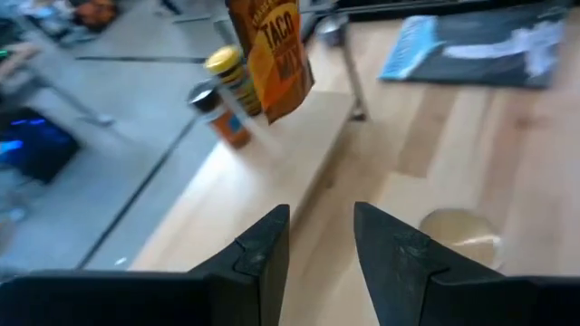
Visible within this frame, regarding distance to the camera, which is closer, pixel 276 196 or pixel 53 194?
pixel 276 196

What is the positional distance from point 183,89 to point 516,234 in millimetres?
2665

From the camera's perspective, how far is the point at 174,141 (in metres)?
2.144

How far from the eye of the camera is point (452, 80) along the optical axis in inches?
16.54

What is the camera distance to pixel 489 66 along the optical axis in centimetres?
40.7

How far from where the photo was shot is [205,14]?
338.6 centimetres

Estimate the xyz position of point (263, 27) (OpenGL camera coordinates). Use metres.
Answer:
(-0.023, 0.110, -0.233)

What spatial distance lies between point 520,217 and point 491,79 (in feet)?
0.657

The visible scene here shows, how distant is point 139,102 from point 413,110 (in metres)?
2.878

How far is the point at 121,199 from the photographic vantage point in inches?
78.49

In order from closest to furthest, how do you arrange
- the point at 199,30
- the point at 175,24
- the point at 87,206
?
the point at 87,206 → the point at 199,30 → the point at 175,24

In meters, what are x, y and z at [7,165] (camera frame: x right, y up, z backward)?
(-2.242, 0.000, -2.291)

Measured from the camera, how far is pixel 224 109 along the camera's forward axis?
40.7cm

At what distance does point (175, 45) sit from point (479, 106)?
3439 mm

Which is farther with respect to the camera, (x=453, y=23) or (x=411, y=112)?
(x=453, y=23)

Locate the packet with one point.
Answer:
(271, 54)

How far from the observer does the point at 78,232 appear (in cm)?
198.0

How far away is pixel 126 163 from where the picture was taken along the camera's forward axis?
87.90 inches
